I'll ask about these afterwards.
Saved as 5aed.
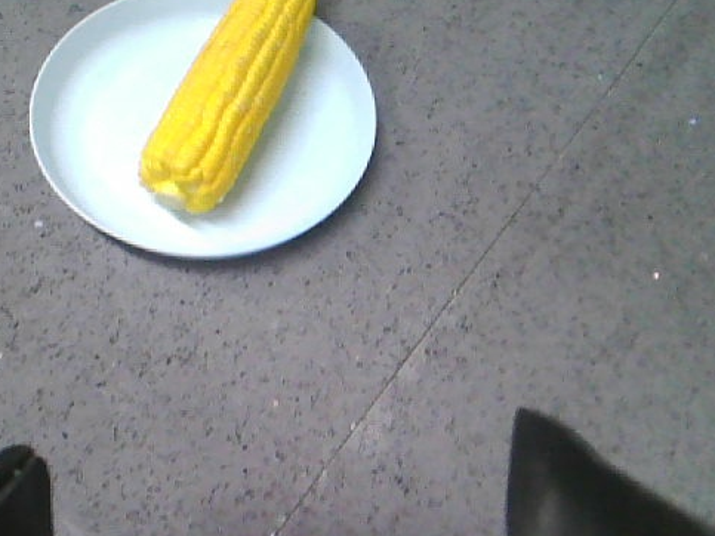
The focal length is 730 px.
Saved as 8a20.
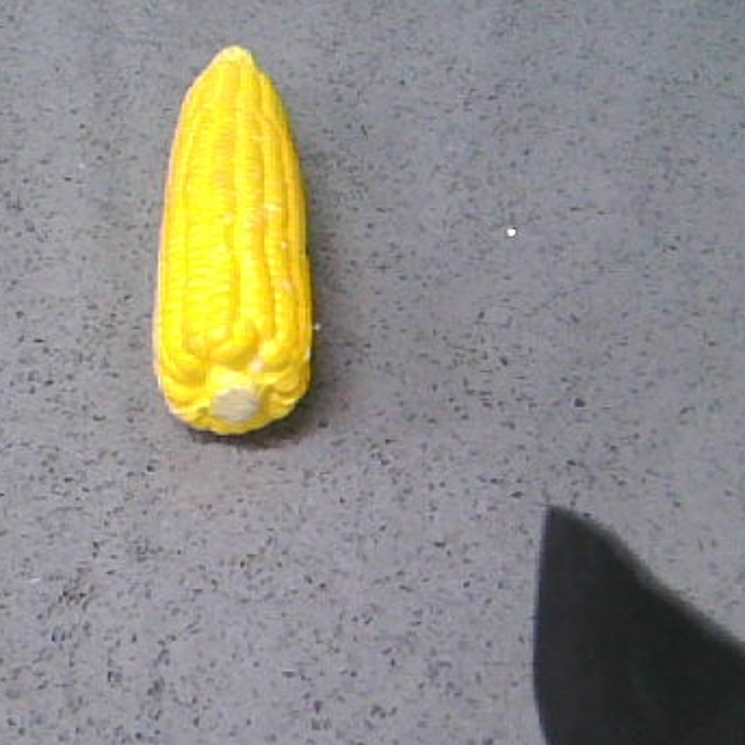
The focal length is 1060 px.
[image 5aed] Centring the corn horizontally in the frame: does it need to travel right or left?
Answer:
Right.
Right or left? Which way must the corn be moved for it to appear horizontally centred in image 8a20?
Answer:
Right.
